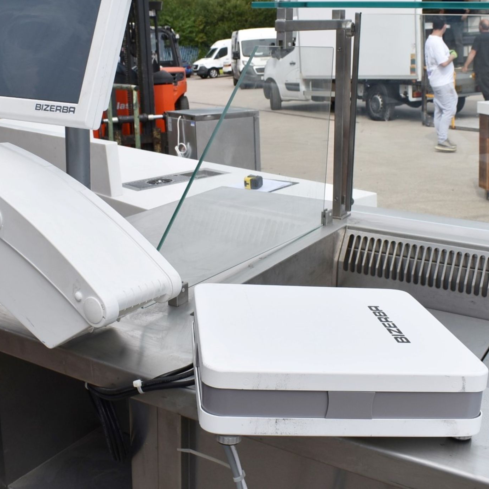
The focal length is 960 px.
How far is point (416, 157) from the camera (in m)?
2.001
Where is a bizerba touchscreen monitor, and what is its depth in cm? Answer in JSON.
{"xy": [45, 36], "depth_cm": 147.9}
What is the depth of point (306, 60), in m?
1.882
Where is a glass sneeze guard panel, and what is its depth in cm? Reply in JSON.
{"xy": [254, 164], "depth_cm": 189.0}
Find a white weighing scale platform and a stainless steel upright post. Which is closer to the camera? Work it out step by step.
White weighing scale platform: at (330, 365), depth ≈ 121.9 cm
Stainless steel upright post: at (341, 121), depth ≈ 196.1 cm
Comparison: 121.9 < 196.1
Closer: white weighing scale platform
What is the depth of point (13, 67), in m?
1.504
